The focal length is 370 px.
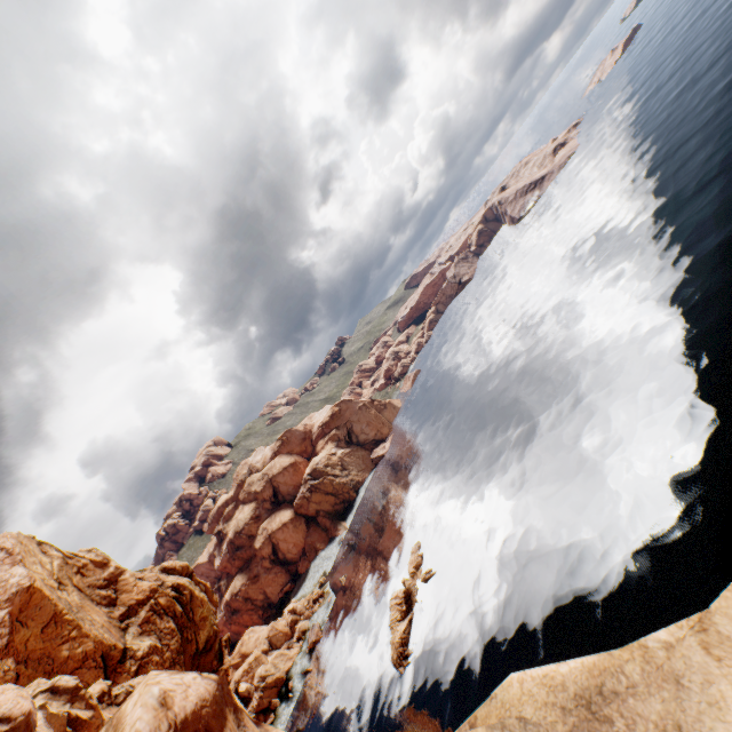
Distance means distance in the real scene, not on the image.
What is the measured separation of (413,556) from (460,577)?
1296 centimetres

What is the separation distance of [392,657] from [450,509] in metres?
20.6

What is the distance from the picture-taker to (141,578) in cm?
4372

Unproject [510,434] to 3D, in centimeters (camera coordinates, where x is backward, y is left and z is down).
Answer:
(-5528, -2185, 1028)

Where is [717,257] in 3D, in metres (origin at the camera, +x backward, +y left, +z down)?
(-40.12, -38.56, -11.85)

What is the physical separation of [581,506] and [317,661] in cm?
5790

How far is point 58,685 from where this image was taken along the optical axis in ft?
64.1

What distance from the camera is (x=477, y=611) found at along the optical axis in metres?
40.0

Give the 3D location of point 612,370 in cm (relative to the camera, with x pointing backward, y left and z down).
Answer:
(-4416, -2974, 48)

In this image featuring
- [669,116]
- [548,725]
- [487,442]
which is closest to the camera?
[548,725]

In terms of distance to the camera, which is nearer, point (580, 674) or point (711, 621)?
point (711, 621)

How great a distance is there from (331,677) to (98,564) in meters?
40.8

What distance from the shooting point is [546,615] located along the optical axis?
107 ft

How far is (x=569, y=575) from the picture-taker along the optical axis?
32969 mm

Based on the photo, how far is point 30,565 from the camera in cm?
3381

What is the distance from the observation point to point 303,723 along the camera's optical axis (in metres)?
57.5

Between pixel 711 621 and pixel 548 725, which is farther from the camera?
pixel 548 725

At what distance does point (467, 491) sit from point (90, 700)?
156 feet

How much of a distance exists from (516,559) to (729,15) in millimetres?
120663

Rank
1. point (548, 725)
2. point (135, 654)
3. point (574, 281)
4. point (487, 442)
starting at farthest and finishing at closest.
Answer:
point (574, 281)
point (487, 442)
point (135, 654)
point (548, 725)

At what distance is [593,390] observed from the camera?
4500 centimetres

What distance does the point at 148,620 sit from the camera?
3916cm

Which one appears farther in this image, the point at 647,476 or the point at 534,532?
the point at 534,532
